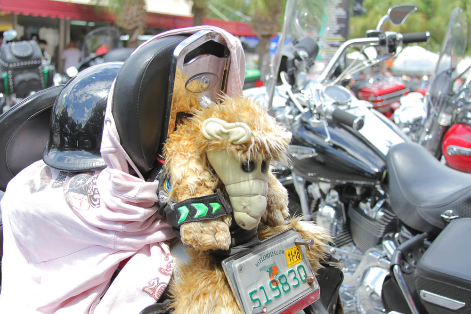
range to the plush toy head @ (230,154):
1.192 m
